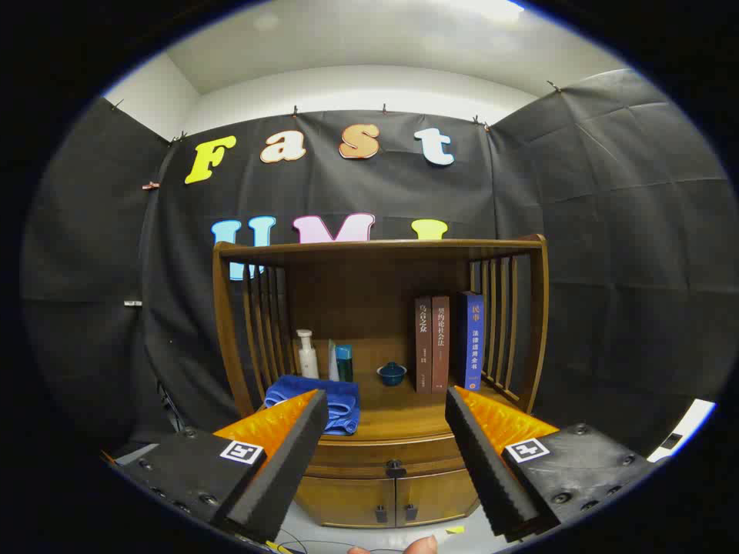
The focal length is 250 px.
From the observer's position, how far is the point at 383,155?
1.068 metres

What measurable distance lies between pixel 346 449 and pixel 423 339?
0.310 metres

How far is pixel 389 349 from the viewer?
2.272 feet

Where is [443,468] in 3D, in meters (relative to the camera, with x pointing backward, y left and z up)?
(-0.344, -0.139, -0.437)

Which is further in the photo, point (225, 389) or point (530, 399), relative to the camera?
point (225, 389)

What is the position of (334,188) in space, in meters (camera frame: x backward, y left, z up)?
(-1.030, 0.156, 0.439)

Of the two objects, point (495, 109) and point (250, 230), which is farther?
point (495, 109)

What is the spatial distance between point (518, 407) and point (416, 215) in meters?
0.922

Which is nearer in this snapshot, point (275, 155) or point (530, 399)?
point (530, 399)

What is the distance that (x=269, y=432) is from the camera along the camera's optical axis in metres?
0.087

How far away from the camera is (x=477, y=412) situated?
10.2 centimetres

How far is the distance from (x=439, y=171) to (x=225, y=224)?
1032mm

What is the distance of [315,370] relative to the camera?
0.576 metres

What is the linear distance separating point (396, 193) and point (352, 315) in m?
0.677

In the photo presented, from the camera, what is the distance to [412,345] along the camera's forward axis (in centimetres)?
69.3

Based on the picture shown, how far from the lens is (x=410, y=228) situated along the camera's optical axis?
1058 mm

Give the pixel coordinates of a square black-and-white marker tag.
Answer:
(242,452)

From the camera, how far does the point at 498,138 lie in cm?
110.8
